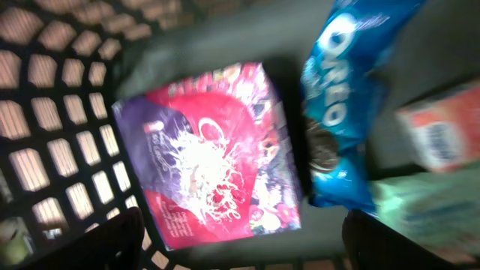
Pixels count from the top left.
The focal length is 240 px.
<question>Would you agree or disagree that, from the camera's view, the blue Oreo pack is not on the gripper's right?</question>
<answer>disagree</answer>
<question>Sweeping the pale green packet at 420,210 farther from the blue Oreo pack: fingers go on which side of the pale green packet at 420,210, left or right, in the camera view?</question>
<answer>left</answer>
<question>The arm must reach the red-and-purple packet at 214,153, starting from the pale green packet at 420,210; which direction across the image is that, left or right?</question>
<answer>left</answer>
